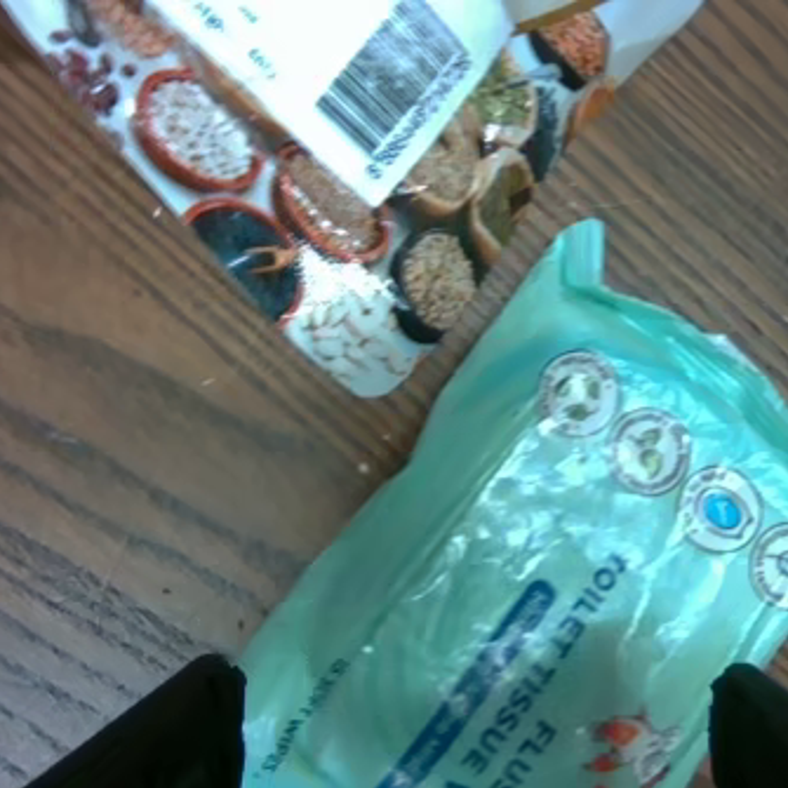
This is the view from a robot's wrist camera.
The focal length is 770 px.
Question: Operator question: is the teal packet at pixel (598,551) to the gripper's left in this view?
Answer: Nope.

